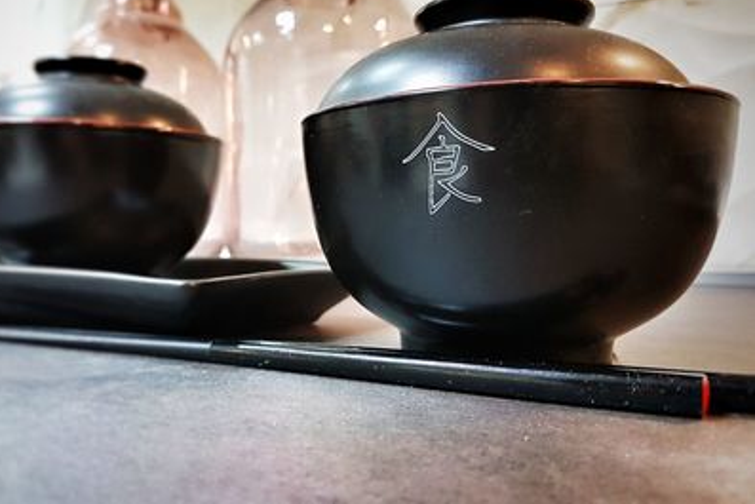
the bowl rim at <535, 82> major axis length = 11.3 cm
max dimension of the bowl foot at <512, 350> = 6.2 cm
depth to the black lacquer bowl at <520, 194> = 33.6 cm
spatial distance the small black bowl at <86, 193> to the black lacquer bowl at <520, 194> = 19.8 cm
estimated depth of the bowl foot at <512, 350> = 36.4 cm
